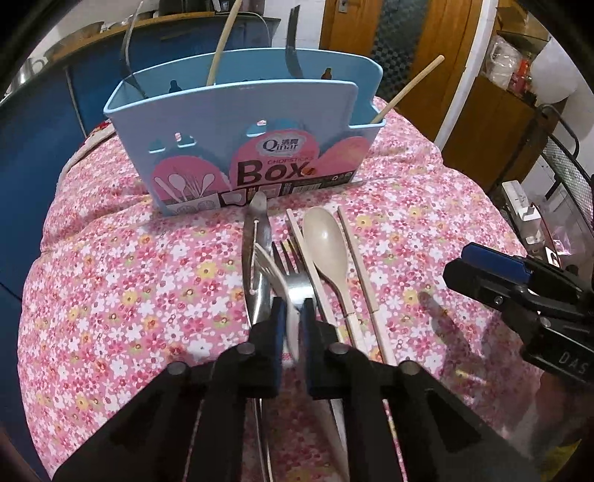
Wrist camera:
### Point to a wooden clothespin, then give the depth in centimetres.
wooden clothespin not found

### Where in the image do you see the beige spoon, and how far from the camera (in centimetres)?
329,245, 14.7 cm

